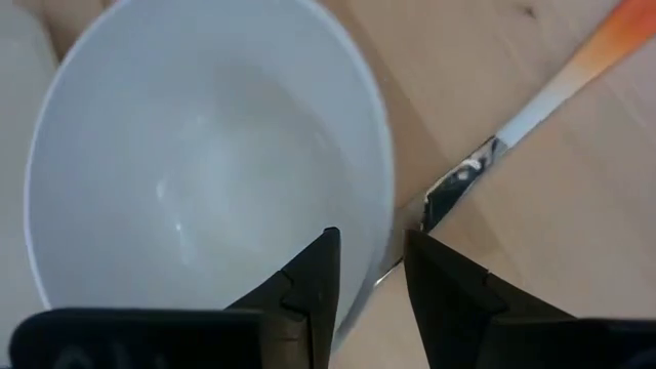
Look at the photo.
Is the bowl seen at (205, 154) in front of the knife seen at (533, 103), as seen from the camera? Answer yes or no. No
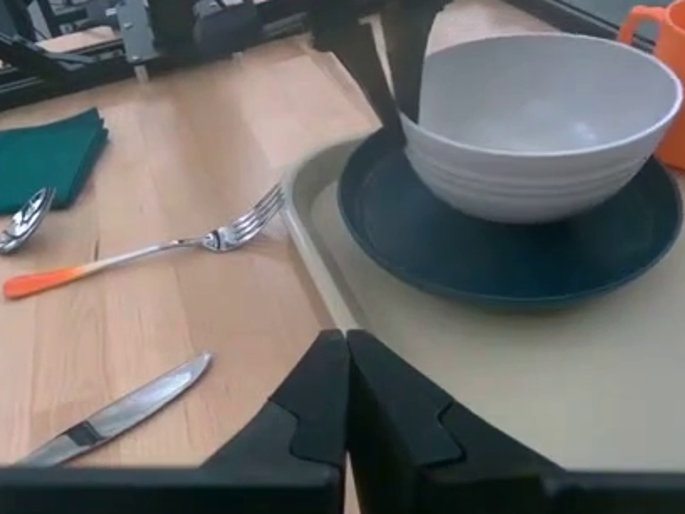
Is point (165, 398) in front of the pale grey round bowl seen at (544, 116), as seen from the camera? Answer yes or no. Yes
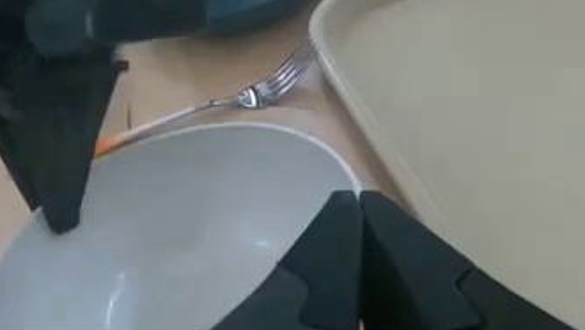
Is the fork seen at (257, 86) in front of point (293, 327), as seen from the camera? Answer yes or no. No
